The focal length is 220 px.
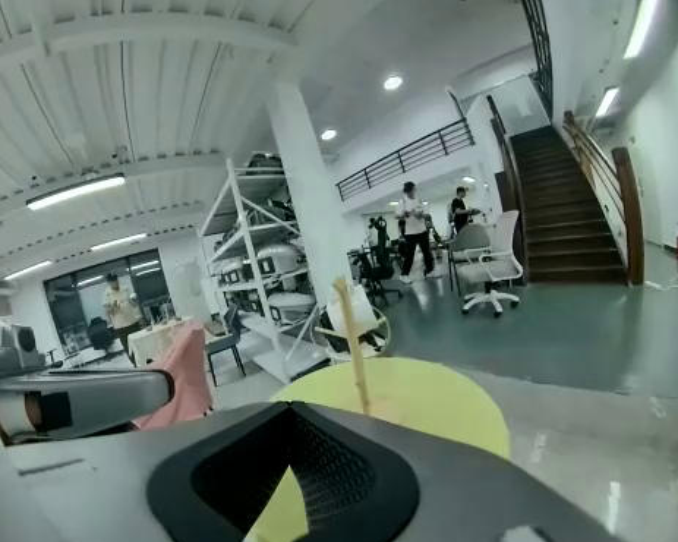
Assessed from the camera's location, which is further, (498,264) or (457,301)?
(457,301)

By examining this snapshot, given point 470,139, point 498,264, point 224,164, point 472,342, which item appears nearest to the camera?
point 472,342

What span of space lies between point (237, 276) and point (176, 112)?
1.799m

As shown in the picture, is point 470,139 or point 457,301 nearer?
point 457,301

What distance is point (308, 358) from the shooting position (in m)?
1.902

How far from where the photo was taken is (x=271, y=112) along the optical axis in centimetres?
166.4

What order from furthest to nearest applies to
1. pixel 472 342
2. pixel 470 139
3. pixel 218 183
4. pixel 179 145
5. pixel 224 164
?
pixel 470 139 > pixel 218 183 > pixel 224 164 > pixel 179 145 > pixel 472 342

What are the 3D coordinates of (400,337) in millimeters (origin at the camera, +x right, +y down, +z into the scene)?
(534, 553, 1843)

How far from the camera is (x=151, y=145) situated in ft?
6.048

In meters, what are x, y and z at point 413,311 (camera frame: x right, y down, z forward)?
(0.812, 0.418, 2.374)

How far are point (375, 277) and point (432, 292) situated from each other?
76.6cm

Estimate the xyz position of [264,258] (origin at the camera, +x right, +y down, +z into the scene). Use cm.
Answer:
(-58.4, -10.7, 168.7)

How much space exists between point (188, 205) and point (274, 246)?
3.623 meters

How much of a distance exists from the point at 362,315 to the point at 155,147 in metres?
3.017

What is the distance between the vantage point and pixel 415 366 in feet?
2.008

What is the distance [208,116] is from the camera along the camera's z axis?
1883 millimetres

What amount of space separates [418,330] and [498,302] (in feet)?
2.632

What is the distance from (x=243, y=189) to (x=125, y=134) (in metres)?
1.530

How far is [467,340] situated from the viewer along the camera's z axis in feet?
4.976

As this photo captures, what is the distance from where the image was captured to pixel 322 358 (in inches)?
72.92

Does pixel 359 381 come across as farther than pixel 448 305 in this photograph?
No

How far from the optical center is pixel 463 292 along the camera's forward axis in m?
2.508

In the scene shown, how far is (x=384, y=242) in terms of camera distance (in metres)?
2.968
